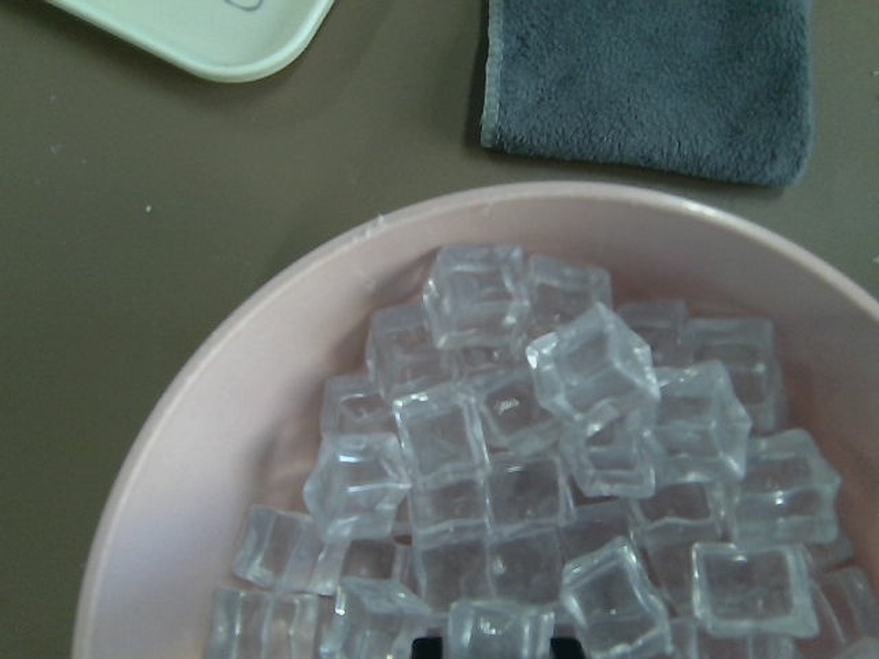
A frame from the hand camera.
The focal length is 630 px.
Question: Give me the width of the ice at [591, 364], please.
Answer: 3.0 cm

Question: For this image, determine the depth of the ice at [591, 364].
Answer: 16.2 cm

